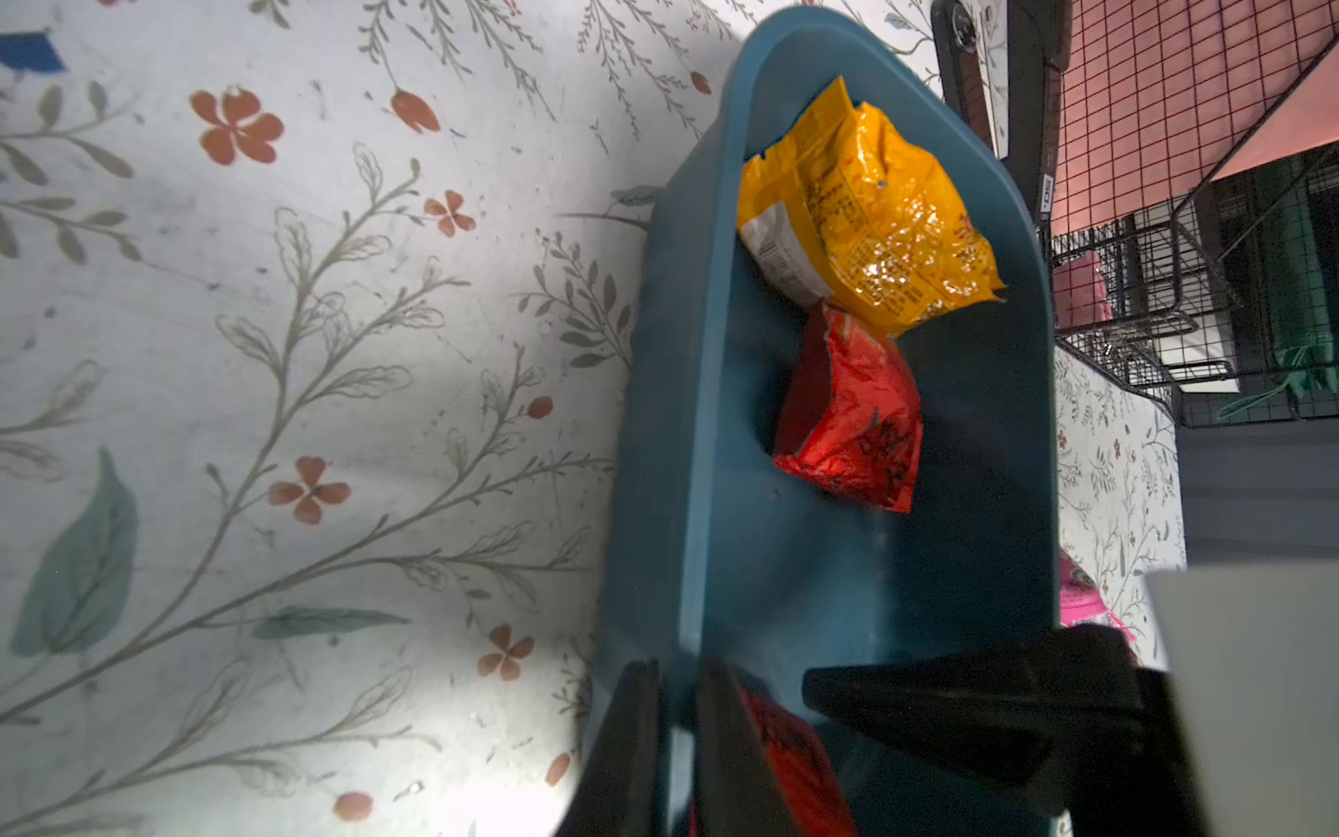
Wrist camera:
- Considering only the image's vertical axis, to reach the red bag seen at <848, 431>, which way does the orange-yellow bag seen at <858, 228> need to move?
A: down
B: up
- A
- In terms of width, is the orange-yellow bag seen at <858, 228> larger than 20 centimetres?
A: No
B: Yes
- A
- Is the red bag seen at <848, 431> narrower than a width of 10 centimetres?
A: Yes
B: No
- A
